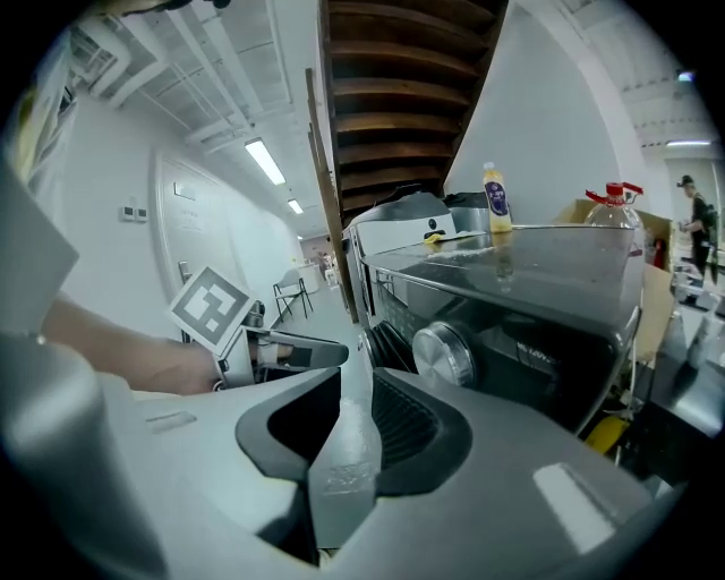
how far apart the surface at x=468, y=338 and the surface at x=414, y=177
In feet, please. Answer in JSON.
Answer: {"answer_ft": 6.1}
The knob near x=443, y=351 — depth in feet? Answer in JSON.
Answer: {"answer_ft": 0.4}
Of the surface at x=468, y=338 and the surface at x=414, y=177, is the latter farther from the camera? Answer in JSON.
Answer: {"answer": true}
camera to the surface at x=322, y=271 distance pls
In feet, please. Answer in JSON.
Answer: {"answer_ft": 13.9}
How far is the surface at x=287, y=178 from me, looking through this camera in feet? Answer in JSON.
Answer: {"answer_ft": 9.0}
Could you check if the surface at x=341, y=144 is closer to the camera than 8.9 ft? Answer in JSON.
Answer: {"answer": true}
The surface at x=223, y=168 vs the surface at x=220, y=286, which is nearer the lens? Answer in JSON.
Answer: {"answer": "surface at x=220, y=286"}
